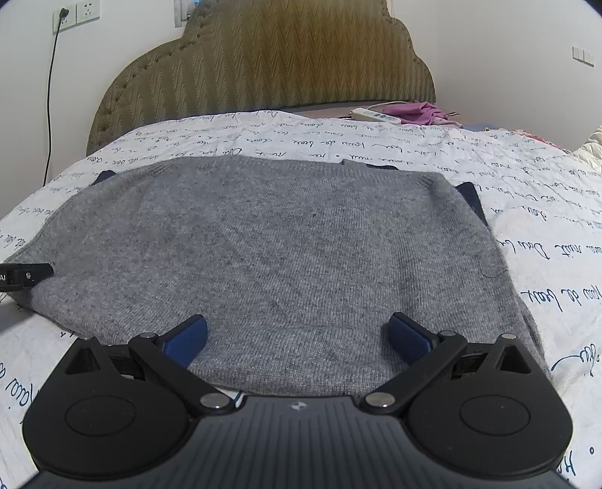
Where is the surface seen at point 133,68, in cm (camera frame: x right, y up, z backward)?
(-52.9, 58.7, -63.7)

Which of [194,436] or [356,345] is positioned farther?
[356,345]

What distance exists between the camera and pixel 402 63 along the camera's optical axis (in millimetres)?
1352

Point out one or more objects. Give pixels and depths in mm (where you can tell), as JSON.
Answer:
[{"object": "padded olive headboard", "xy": [263, 64], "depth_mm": 902}, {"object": "grey knitted sweater", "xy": [294, 241], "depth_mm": 187}, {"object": "black cable", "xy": [48, 94]}, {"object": "white power strip", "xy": [376, 115], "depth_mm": 824}]

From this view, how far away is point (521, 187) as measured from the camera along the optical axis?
1.040ft

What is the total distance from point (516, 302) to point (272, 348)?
14.9 centimetres

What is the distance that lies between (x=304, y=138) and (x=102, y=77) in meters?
0.755

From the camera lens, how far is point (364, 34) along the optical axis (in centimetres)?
109.2

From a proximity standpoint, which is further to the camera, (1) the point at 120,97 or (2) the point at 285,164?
(1) the point at 120,97

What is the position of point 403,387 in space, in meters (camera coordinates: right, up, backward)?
(0.026, -0.034, -0.061)

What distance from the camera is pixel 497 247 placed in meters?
0.167

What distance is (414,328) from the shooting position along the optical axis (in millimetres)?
104

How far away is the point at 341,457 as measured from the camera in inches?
1.56

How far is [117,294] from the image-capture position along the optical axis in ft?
0.505

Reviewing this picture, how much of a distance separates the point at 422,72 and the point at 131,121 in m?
1.809

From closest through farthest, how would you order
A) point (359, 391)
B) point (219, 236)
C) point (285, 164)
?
point (359, 391), point (219, 236), point (285, 164)

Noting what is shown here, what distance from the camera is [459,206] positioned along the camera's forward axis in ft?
0.681

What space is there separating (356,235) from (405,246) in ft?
0.122
